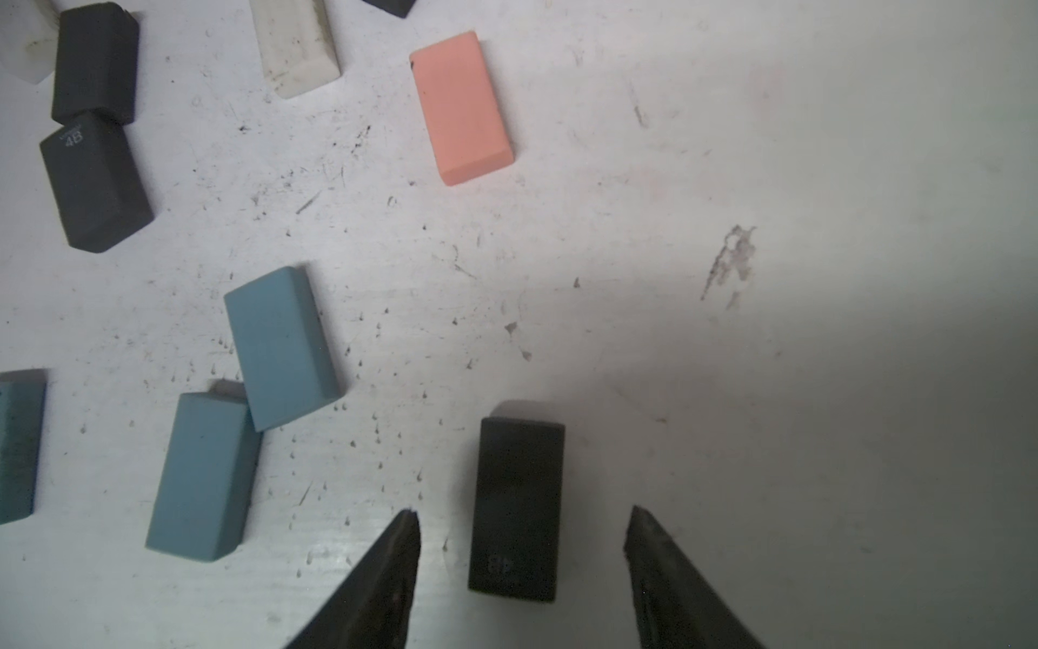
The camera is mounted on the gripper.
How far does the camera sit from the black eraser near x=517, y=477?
10.5 centimetres
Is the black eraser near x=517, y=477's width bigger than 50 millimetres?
no
